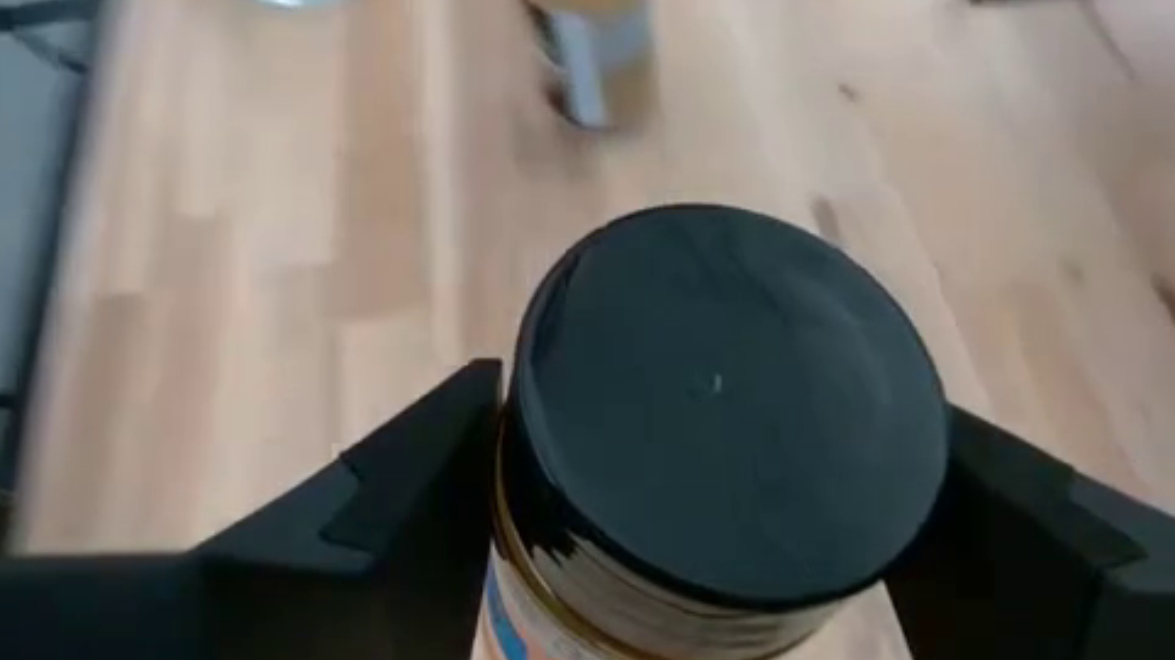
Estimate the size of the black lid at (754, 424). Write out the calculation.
True size ≈ 4.2 cm
Edge pixels: (554, 268), (906, 542)
Size in pixels = √((906 − 554)² + (542 − 268)²) = 446 px
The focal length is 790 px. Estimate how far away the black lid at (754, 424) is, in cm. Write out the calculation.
Depth = focal length × true size / size in pixels = 790 × 4.2 / 446 = 7.4 cm
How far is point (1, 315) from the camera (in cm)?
130.7
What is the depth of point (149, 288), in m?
0.382
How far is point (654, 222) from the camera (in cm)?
8.7
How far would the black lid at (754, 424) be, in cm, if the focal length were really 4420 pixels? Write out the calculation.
Depth = focal length × true size / size in pixels = 4420 × 4.2 / 446 = 41.6 cm
